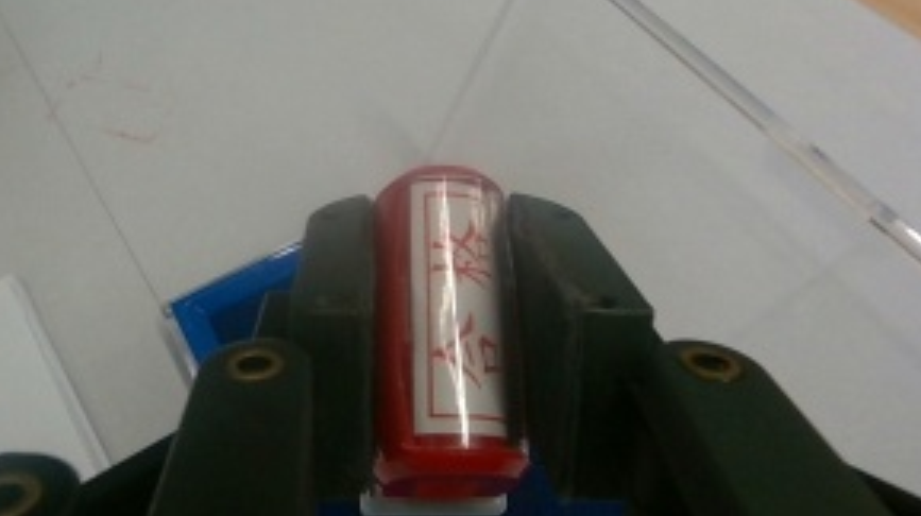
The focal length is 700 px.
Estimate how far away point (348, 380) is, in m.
0.076
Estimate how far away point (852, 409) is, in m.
0.194
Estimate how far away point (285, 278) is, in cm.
19.8
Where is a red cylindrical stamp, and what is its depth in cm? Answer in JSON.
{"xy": [450, 447], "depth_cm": 7.8}
